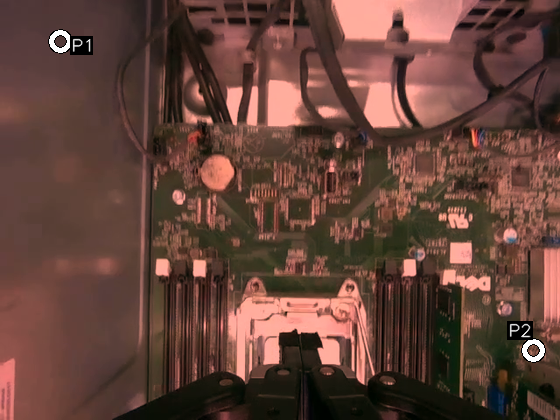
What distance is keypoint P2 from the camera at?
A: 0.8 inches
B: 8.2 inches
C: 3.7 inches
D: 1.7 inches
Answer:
B
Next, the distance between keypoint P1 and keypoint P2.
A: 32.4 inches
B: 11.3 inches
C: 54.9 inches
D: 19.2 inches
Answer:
B
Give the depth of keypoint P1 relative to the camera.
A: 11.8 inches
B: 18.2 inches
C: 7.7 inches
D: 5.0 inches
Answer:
D
